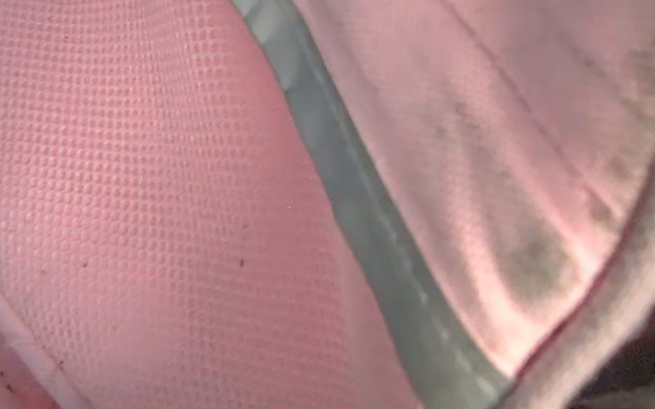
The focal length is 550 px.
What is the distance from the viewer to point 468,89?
2.54 inches

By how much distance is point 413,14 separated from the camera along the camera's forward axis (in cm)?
7.1

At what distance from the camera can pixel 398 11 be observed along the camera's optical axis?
7.2cm

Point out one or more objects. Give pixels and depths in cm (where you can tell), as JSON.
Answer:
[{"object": "grey strip", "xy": [303, 79]}, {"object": "student bag", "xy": [114, 130], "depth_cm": 11.9}]

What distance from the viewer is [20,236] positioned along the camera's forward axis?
128mm

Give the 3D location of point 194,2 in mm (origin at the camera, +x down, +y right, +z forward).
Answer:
(-36, -25, 106)

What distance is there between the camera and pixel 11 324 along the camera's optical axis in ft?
0.425

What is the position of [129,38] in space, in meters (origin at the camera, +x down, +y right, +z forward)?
(-0.032, -0.039, 0.117)

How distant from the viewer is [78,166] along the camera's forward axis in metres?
0.122

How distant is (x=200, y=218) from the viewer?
110mm

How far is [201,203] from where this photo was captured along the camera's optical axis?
0.110 meters
